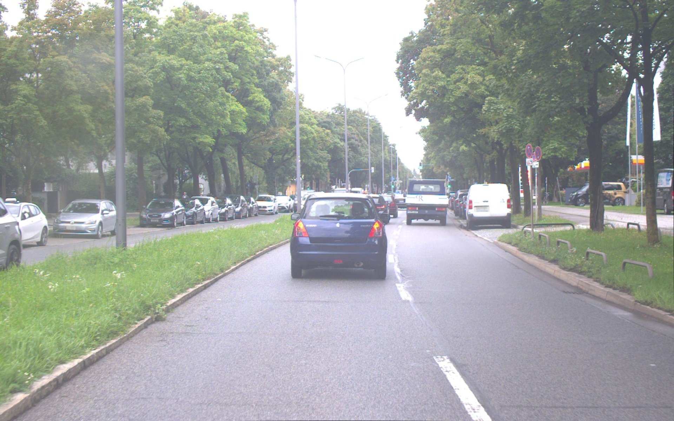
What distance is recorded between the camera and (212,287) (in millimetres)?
18277

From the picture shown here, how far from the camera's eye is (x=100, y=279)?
1511cm

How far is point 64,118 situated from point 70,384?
4101 centimetres

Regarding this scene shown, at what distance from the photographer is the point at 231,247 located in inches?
927

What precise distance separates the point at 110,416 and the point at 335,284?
11.6m

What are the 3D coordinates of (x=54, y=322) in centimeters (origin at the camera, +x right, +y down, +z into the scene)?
(-248, 103, 1068)

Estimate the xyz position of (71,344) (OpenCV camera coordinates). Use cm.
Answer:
(-219, 114, 999)

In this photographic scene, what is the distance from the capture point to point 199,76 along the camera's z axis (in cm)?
6259

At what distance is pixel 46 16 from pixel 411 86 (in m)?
25.6

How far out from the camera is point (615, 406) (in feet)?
27.7

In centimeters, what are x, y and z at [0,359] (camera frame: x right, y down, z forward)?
(-233, 106, 837)

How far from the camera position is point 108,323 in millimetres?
11188

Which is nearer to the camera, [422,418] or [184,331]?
[422,418]

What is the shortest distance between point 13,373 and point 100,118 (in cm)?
3861

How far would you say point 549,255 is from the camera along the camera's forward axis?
83.5 ft

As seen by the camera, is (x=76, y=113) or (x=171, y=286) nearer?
(x=171, y=286)

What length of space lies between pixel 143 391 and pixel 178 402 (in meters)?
0.56

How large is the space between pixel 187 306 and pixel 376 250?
216 inches

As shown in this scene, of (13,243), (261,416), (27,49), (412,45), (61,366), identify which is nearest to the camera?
(261,416)

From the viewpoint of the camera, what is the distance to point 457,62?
60.9m

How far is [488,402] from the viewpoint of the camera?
27.9ft

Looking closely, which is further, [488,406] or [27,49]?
[27,49]

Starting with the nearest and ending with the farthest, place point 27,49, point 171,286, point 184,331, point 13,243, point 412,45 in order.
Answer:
point 184,331 < point 171,286 < point 13,243 < point 27,49 < point 412,45
